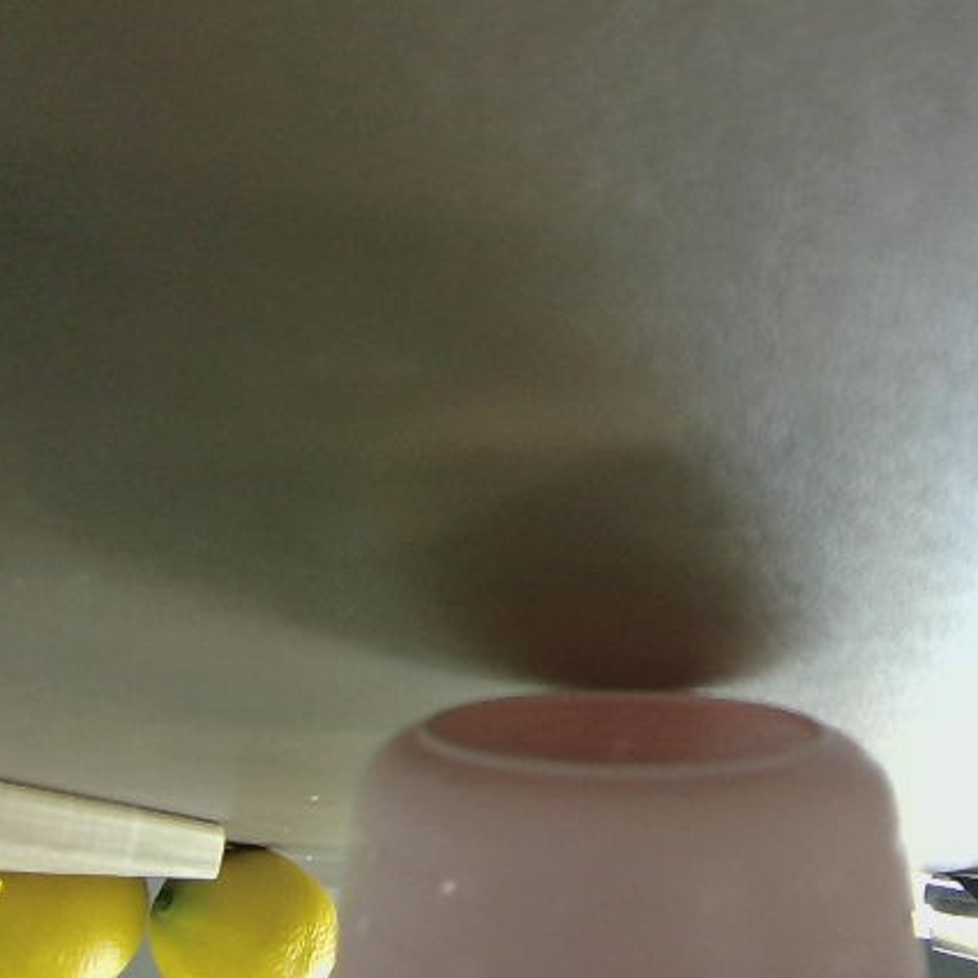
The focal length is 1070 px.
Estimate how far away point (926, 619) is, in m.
0.107
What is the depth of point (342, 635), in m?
0.122
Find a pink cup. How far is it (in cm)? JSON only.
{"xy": [554, 833], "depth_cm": 9.4}
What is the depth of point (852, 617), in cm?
10.7
